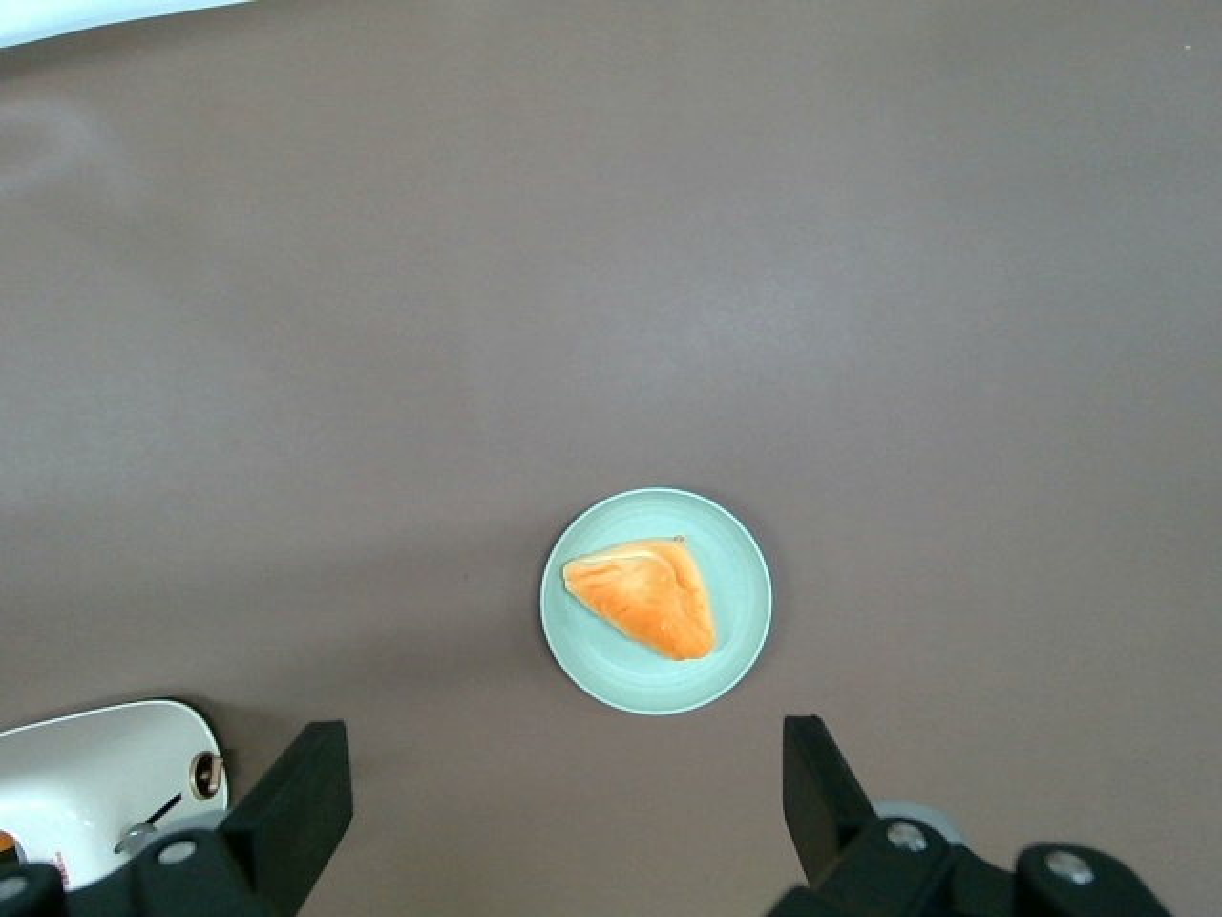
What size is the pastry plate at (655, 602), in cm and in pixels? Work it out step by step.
Physical size ≈ 19.8 cm
Edge pixels: (541, 600), (770, 600)
Size in the image = 770 - 541 = 229 px
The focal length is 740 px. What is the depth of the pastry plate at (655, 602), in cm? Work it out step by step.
Depth = focal length * physical size / size in the image = 740 * 19.8 / 229 = 64.0 cm
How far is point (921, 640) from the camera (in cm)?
65.5
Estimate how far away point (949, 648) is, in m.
0.66
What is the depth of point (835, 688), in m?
0.66
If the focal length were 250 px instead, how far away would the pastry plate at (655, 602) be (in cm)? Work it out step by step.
Depth = focal length * physical size / size in the image = 250 * 19.8 / 229 = 21.6 cm
